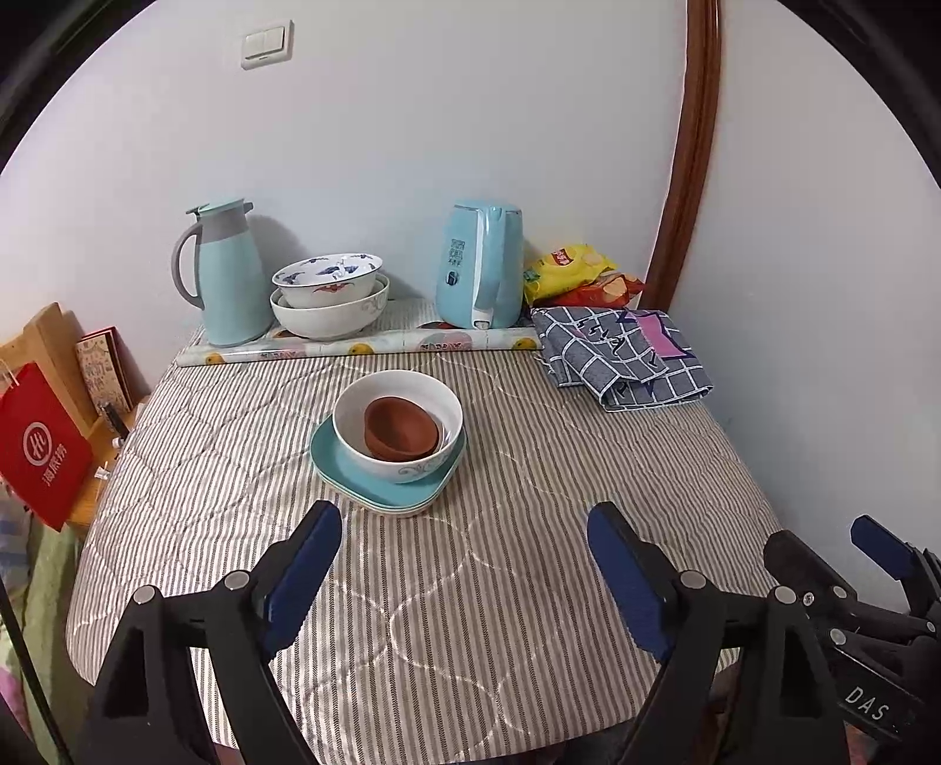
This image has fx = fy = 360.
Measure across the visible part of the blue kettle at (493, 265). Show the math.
Physical size ≈ 13.0 cm
Edges: (440, 263), (523, 267)
Apparent size = √((523 - 440)² + (267 - 263)²) = 83 px
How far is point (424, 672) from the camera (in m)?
0.23
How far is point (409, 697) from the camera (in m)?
0.21
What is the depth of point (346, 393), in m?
0.34
